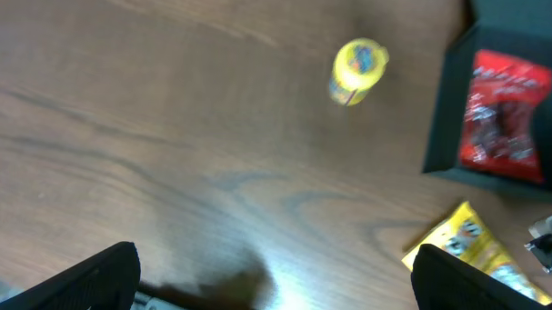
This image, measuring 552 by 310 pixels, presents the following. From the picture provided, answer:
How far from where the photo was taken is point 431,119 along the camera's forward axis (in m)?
0.41

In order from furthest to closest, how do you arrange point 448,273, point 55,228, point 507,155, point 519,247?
point 55,228 > point 519,247 > point 507,155 > point 448,273

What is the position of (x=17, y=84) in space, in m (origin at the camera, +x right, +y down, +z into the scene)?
(-0.401, -0.110, 0.450)

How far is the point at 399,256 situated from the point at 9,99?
2.032 feet

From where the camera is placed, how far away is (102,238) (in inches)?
16.30

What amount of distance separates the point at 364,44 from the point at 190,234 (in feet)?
1.08

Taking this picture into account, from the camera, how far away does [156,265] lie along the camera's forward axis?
406 mm

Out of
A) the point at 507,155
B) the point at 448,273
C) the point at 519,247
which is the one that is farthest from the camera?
the point at 519,247

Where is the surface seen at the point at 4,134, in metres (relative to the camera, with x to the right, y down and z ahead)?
(-0.413, -0.032, 0.440)

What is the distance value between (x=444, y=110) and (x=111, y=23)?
0.51m

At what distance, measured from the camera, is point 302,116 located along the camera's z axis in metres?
0.42

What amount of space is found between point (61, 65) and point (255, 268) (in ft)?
1.40

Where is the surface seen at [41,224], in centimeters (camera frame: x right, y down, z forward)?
(-34.0, 10.0, 42.1)

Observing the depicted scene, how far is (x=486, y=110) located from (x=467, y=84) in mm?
47

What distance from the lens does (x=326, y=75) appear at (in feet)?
1.41

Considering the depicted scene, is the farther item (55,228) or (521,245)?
(55,228)

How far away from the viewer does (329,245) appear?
399mm

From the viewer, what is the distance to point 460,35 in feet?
1.41

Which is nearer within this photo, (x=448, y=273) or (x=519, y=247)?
(x=448, y=273)

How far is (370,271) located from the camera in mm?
393

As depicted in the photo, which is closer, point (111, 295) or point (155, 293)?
point (111, 295)

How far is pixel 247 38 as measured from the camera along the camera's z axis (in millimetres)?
442

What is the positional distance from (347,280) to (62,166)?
0.44 m
